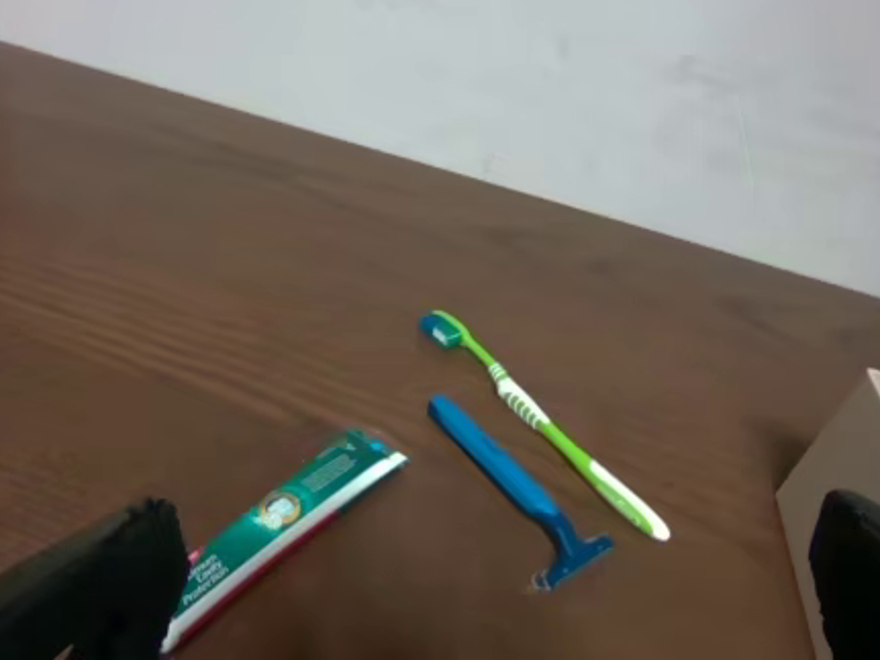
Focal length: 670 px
Suppose the teal toothpaste tube and the long blue handle trade spots. Would the teal toothpaste tube then be the one farther right in the image?
yes
Suppose the camera were aimed squarely at the long blue handle. Which way, right or left, should it pan to center the teal toothpaste tube?
left
